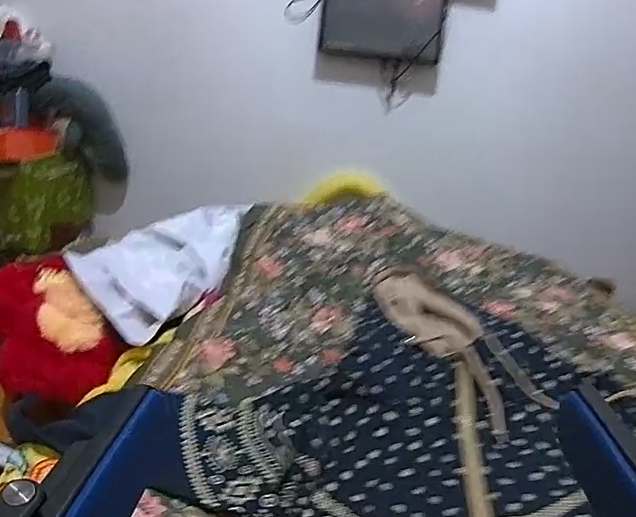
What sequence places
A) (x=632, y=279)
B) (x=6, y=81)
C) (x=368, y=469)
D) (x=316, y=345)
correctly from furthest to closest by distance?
(x=632, y=279) > (x=6, y=81) > (x=316, y=345) > (x=368, y=469)

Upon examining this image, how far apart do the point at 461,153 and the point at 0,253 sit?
1.680 metres

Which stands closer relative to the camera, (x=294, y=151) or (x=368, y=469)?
(x=368, y=469)

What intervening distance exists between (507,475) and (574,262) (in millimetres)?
1565

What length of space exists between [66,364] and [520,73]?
62.62 inches

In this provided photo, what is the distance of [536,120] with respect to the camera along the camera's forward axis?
156.0 cm

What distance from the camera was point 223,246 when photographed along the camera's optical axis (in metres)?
0.911

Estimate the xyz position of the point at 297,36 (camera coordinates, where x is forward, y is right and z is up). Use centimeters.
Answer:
(156.4, -8.1, 76.0)

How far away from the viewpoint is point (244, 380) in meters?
0.567

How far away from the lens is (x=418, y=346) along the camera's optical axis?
60.5 centimetres

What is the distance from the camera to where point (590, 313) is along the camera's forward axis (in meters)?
0.735

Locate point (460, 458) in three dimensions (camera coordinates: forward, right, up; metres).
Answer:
(0.452, 0.141, -0.203)

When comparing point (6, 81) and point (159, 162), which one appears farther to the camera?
point (159, 162)

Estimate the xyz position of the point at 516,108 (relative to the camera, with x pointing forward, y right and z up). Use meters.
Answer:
(1.556, 0.687, 0.528)

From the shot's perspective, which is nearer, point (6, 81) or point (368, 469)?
point (368, 469)

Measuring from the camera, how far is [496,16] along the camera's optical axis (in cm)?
145.1

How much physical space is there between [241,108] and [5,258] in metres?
1.005

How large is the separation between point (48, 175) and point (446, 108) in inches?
54.29

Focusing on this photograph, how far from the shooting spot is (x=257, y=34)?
1.576 meters

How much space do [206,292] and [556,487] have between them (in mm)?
622

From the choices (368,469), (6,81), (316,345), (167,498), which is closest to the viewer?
(167,498)

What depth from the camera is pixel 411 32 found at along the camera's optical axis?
4.740 ft

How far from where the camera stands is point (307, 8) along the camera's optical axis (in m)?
1.526
